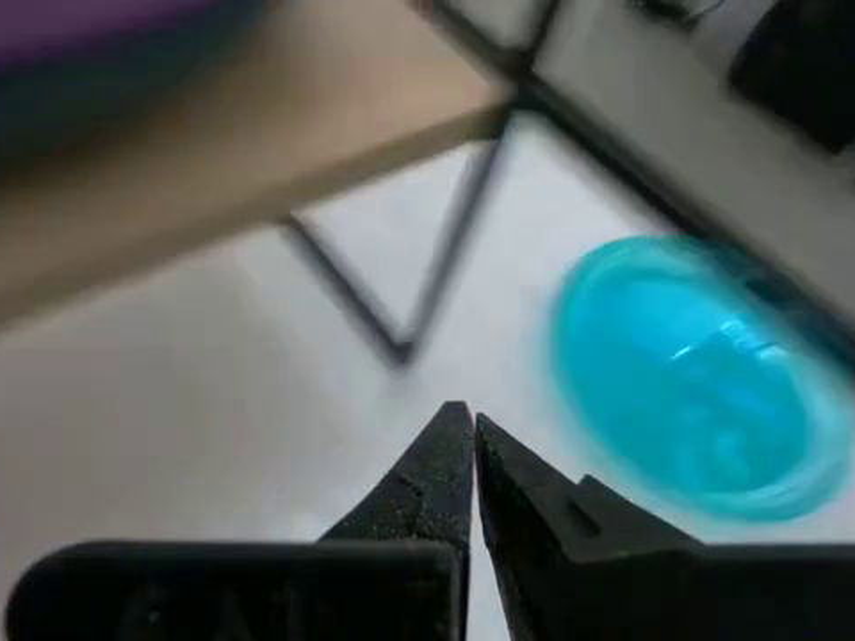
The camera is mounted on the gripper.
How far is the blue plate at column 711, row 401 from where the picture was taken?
11.2in
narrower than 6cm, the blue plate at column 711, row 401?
no
